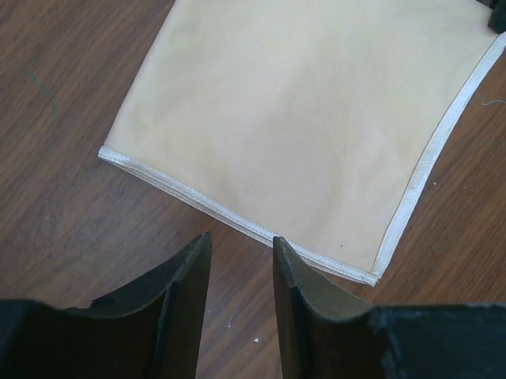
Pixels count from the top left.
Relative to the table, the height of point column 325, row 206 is 0 millimetres.
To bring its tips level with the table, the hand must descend 92 millimetres.
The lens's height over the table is 238 millimetres.
